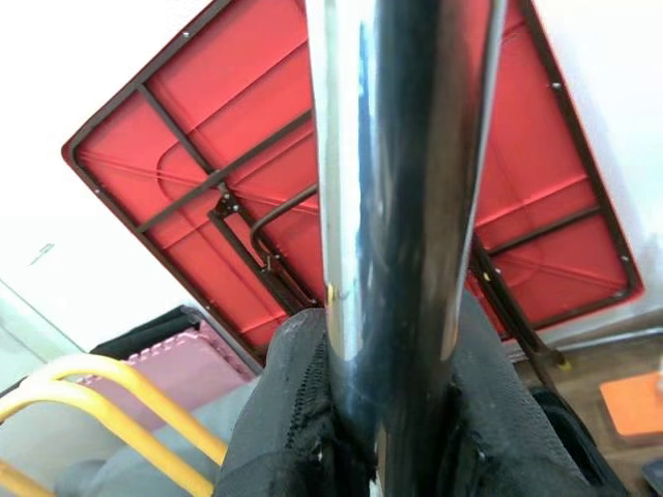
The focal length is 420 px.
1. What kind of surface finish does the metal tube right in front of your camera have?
Shiny and mirror-like
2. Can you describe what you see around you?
A shiny metal tube runs up the middle of my view, with black gripper parts on either side of it. Behind it, a red panel with a dark metal frame, which looks like the underside of a folding table, is in front of a pale wall. Yellow curved bars and something pink are at the lower left, and a flat orange item lies on the brownish floor at the right.
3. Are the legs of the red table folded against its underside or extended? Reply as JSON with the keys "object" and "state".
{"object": "red table legs", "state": "folded"}
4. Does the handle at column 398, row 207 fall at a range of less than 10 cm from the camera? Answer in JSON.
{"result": true}
